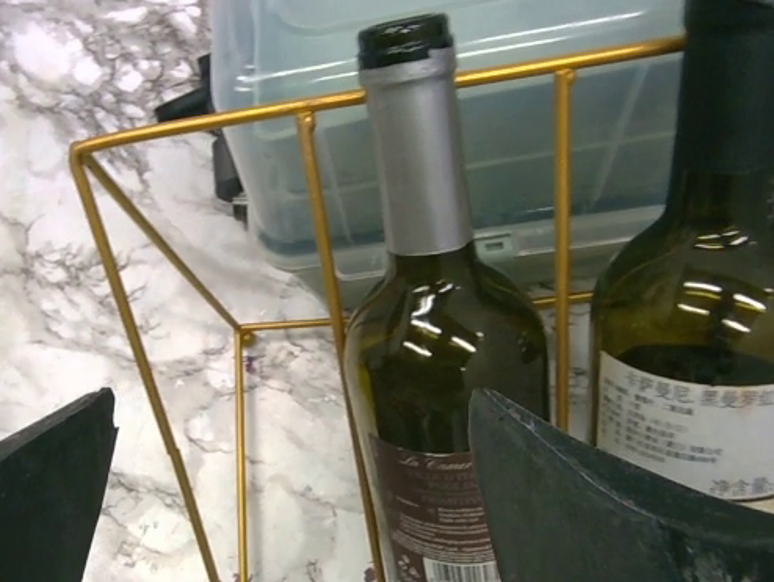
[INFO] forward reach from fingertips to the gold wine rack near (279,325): 173 millimetres
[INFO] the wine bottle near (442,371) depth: 198 millimetres
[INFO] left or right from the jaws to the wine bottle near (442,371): right
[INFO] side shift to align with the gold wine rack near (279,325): left: 15 millimetres
